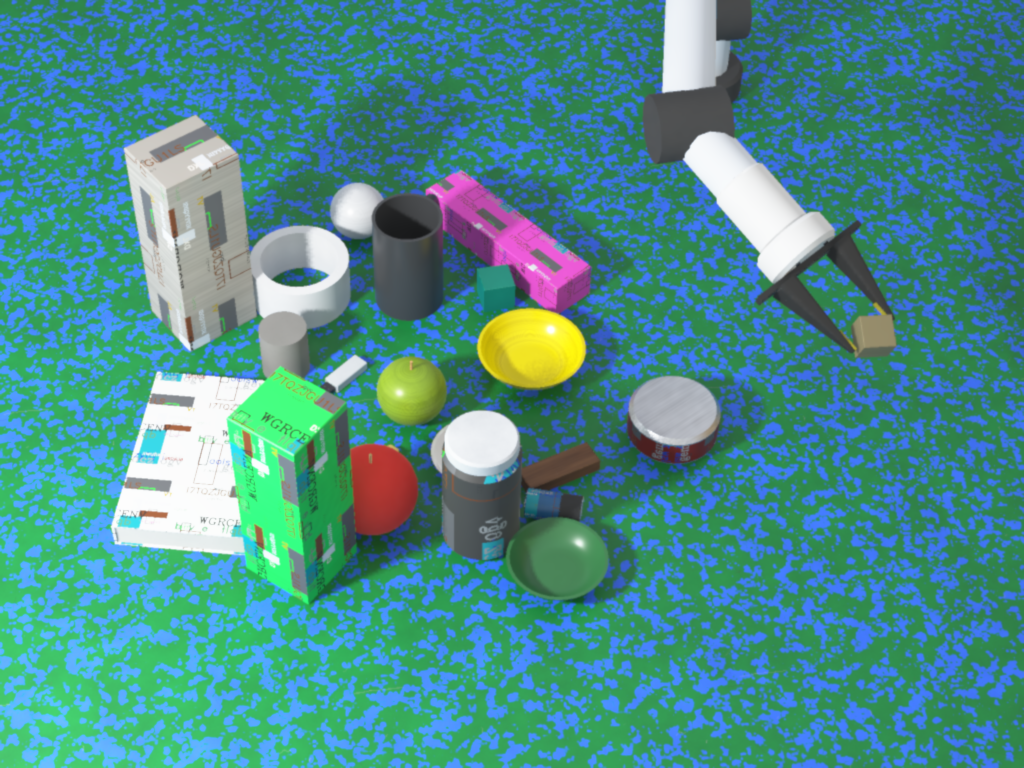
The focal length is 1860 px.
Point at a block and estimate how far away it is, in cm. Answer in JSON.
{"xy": [873, 336], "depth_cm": 165.2}
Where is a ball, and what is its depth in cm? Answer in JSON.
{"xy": [354, 210], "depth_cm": 186.7}
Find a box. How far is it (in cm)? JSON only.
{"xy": [511, 243], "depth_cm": 185.4}
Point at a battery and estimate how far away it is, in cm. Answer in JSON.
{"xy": [552, 505], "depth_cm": 165.2}
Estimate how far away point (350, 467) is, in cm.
155.3
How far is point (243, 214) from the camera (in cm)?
172.8
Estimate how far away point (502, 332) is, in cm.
180.5
